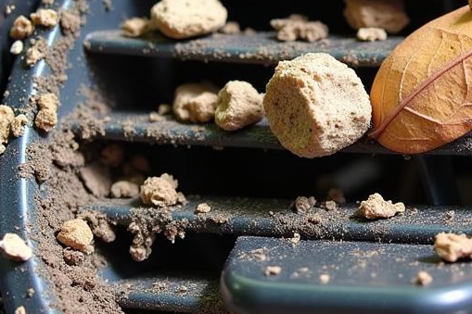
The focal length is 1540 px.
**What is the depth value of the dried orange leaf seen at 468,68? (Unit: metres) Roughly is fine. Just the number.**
0.18

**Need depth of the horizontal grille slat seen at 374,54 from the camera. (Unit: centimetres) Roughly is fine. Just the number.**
19

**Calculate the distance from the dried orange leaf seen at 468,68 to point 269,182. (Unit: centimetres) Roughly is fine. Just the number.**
5

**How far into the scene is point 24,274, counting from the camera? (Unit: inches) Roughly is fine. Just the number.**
7

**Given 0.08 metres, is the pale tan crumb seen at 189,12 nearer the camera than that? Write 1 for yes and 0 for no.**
0

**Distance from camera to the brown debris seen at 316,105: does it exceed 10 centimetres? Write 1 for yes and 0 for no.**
1

